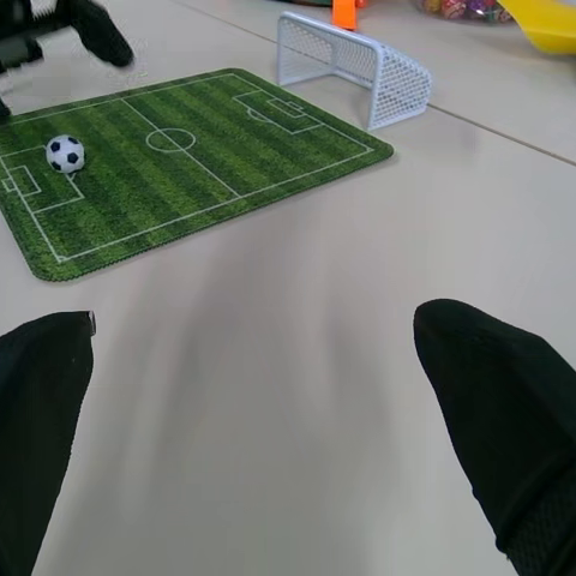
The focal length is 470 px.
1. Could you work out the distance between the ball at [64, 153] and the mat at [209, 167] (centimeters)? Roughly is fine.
Approximately 9 centimeters
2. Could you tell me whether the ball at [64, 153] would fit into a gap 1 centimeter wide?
No
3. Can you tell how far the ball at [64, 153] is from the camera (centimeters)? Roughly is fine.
Approximately 28 centimeters
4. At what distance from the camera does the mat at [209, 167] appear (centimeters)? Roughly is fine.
Approximately 29 centimeters
